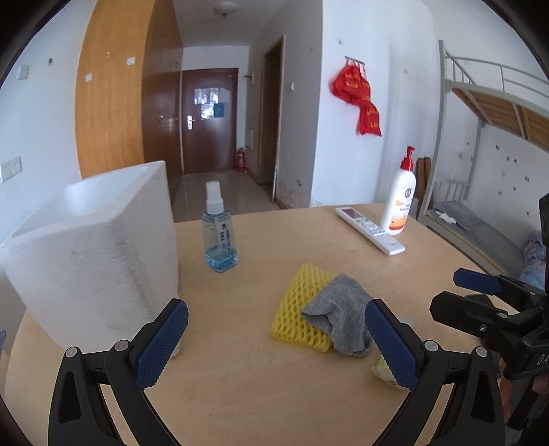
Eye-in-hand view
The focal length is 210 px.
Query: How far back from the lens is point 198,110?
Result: 306.0 centimetres
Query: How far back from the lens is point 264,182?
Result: 302.6 centimetres
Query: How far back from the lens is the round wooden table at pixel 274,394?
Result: 15.6 centimetres
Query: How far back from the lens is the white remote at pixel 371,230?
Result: 39.0 centimetres
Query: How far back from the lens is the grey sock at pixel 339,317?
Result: 19.4 centimetres
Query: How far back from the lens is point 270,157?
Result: 282.7 centimetres
